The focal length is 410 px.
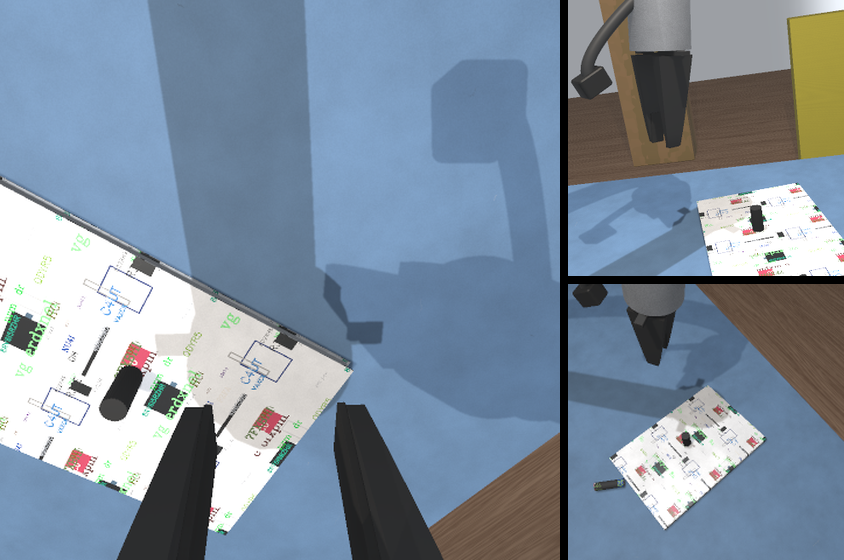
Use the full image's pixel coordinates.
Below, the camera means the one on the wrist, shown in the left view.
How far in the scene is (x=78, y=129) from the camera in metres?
0.203

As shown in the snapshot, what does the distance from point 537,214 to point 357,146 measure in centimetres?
10.8

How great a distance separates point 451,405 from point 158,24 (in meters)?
0.277

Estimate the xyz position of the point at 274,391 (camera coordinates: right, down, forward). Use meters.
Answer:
(-0.004, 0.069, 0.252)

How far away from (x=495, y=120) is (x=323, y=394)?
17.8cm

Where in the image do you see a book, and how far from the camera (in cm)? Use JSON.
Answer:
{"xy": [88, 315], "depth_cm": 22.8}

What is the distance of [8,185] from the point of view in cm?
20.8

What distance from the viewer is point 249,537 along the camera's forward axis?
1.018 ft

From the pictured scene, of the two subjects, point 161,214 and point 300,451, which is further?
point 300,451

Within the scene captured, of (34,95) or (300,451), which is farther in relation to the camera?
(300,451)

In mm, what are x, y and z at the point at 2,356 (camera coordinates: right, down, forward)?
(-164, 45, 235)

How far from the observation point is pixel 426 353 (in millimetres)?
260

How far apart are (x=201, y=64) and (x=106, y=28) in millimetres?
46

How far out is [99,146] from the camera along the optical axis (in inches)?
8.14

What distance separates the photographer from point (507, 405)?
0.907 ft

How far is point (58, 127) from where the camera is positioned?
203 mm

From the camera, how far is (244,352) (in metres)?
0.242

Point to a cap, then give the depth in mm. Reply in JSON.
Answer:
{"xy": [121, 393], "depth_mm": 217}
